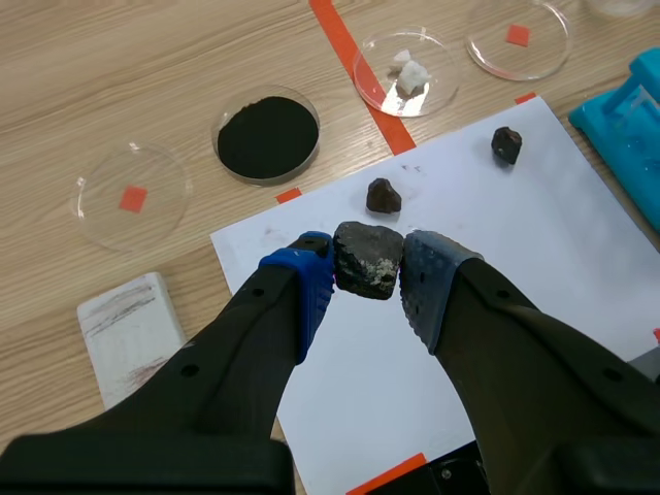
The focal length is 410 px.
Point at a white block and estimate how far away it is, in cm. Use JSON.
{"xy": [132, 332], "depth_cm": 27.8}
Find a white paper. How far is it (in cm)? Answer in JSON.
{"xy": [578, 237], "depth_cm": 30.1}
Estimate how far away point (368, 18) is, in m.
0.373
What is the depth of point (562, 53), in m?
0.353
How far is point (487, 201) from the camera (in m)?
0.312
